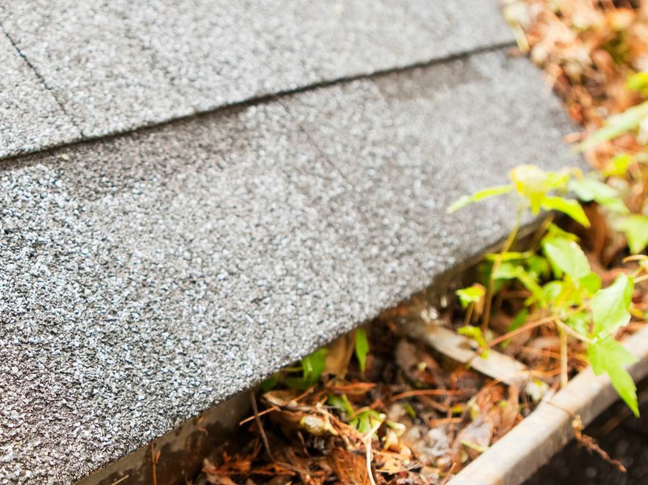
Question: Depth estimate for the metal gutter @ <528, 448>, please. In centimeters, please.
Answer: approx. 58.3 centimeters

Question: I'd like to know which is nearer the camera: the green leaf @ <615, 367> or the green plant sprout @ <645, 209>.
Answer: the green leaf

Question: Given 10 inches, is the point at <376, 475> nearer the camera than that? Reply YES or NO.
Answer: NO

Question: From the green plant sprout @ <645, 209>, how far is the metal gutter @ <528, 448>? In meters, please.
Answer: approx. 0.285 meters

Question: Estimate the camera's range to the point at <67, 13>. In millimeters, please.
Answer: approx. 603 millimeters

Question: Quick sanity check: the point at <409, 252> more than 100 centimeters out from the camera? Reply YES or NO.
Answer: NO

